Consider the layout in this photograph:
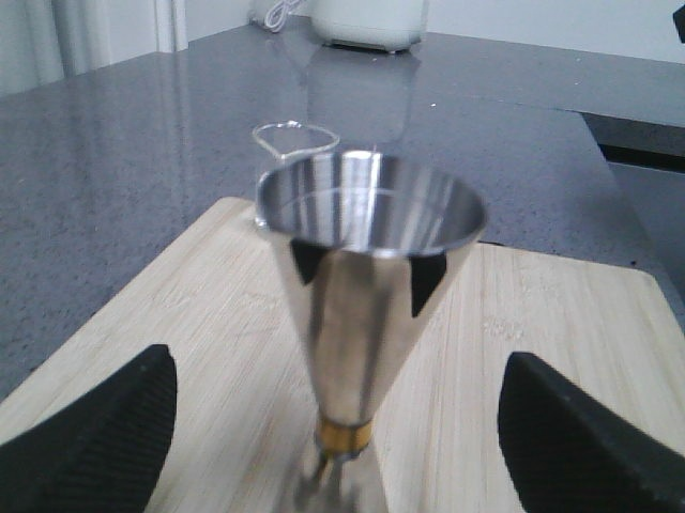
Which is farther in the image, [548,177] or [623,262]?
[548,177]

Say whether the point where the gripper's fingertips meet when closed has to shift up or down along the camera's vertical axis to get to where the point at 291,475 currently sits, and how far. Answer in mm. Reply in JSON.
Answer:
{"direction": "down", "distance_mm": 50}

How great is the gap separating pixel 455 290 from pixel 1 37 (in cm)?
54.4

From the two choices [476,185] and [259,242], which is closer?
[259,242]

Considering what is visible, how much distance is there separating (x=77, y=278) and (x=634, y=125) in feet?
2.28

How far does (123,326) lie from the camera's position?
9.50 inches

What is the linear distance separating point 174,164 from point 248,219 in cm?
14.9

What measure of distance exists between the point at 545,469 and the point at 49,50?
693 millimetres

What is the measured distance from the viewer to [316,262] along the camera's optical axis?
0.09 metres

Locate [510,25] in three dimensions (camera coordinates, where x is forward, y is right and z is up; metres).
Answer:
(1.193, 0.374, 0.472)

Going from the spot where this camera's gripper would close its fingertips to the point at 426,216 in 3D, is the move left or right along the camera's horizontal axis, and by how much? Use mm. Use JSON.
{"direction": "right", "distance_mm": 20}

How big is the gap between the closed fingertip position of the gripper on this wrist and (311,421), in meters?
0.10

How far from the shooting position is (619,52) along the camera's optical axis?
118.0 cm

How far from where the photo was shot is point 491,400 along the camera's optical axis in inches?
8.67

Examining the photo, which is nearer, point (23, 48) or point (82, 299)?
point (82, 299)

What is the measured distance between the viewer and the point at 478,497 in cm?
18.1

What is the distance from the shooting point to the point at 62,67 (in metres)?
0.65

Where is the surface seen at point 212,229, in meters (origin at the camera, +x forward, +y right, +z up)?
(0.325, -0.080, 0.004)

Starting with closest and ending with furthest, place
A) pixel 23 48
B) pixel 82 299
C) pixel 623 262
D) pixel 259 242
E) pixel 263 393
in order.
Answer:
pixel 263 393 → pixel 82 299 → pixel 259 242 → pixel 623 262 → pixel 23 48

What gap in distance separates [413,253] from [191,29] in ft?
3.01

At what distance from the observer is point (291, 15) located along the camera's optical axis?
1.20 m

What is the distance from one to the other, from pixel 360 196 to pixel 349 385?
44mm

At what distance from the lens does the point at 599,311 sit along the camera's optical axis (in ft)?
0.93

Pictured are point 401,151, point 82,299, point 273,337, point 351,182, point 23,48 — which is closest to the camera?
point 351,182

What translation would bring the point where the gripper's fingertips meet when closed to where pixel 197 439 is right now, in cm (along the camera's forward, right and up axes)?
(7.6, -5.2, -4.1)

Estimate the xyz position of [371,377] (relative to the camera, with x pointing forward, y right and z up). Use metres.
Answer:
(0.113, 0.006, -0.030)

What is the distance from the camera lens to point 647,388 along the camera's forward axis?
0.766 feet
